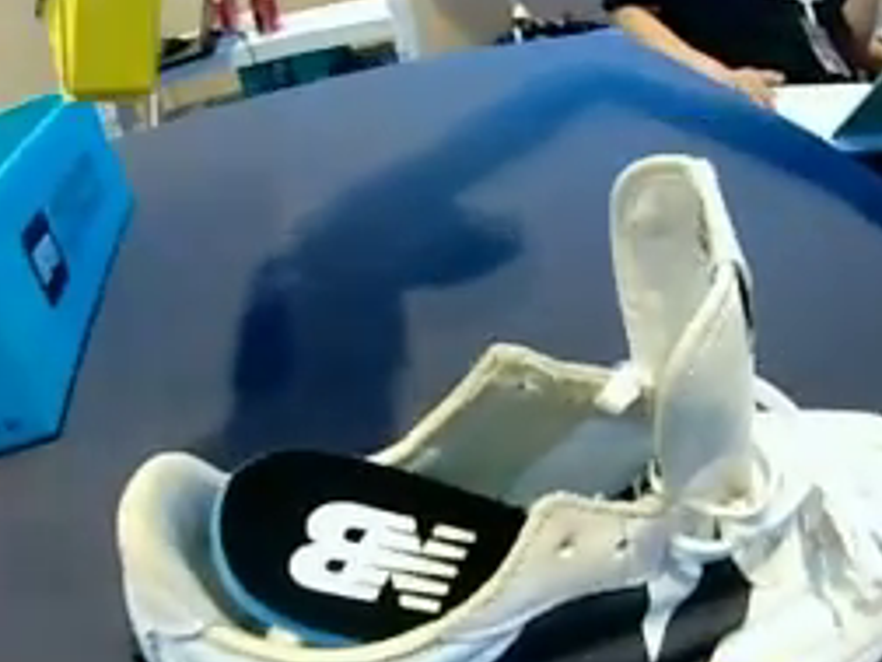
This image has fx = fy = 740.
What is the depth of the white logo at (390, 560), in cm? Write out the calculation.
Physical size ≈ 4.0 cm
Edges: (312, 541), (452, 575)
Size in the image = sqrt((452 - 312)^2 + (575 - 541)^2) = 144 px
Distance from the camera = focal length * physical size / size in the image = 740 * 4.0 / 144 = 20.6 cm
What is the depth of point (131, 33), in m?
0.148
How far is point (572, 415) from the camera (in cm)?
21.2
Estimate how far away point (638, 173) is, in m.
0.165
